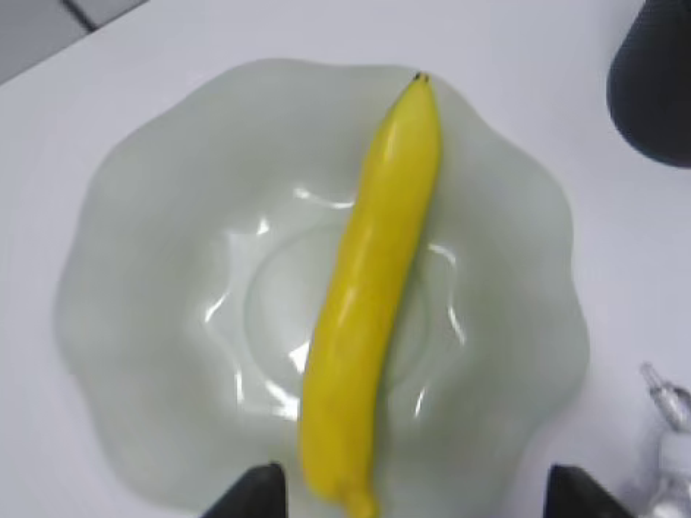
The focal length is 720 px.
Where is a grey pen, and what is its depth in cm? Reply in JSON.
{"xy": [678, 406], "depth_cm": 34.2}
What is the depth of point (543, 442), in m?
0.345
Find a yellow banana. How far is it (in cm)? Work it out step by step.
Pixel: (401, 161)
Edges: (331, 501), (402, 94)
Apparent span = sqrt((402 - 331)^2 + (501 - 94)^2) = 413 px
Real span ≈ 17.4 cm
Depth = focal length * real span / apparent span = 720 * 17.4 / 413 = 30.3 cm
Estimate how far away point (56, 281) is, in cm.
36.3
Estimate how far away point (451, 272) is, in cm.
34.9
